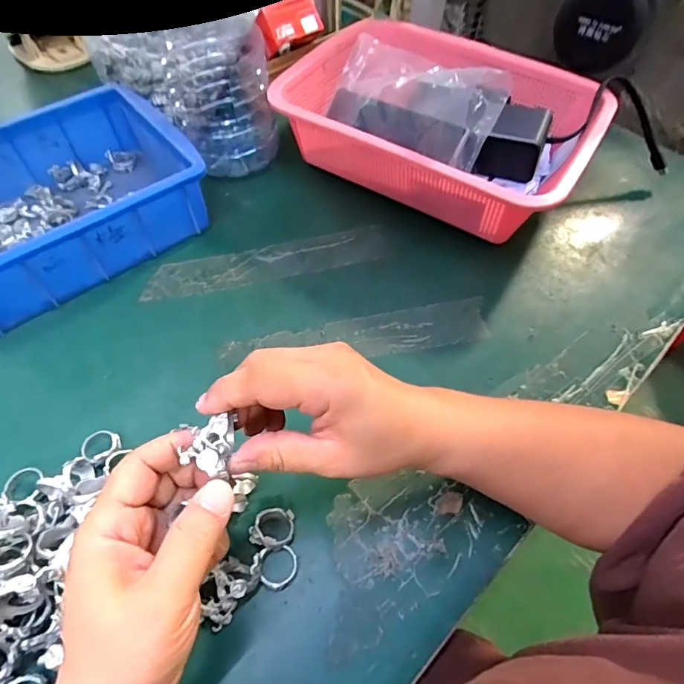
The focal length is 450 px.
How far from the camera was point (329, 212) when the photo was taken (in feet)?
1.58

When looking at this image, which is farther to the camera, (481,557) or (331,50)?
(331,50)

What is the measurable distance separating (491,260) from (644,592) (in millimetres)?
287

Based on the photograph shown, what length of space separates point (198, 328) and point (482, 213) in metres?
0.27

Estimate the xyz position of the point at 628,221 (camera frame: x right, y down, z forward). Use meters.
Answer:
(0.298, -0.125, 0.464)

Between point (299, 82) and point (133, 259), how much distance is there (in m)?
0.25

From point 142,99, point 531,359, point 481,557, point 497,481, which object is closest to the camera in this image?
point 497,481

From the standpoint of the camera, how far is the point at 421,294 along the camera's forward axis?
0.41 m

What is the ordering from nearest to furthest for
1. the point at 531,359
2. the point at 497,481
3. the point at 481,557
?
the point at 497,481, the point at 481,557, the point at 531,359

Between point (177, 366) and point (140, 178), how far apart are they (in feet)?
0.78

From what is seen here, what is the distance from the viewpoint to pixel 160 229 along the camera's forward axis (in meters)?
0.41

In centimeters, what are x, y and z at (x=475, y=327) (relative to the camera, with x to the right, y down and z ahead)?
(11.7, -1.3, 39.1)

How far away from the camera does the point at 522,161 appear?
44.0 cm

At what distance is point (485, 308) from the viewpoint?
402mm

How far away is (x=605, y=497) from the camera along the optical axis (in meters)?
0.26

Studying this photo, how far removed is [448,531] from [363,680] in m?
0.10

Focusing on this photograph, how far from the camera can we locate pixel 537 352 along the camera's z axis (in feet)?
1.25

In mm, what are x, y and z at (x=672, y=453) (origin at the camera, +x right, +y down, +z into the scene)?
(196, 66, 265)

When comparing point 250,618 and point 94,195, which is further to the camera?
point 94,195

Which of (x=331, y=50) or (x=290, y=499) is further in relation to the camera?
(x=331, y=50)

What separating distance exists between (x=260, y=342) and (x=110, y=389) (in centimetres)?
12.4

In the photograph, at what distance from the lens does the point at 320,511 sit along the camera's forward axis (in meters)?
0.31

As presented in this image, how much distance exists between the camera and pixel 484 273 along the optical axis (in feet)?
1.39
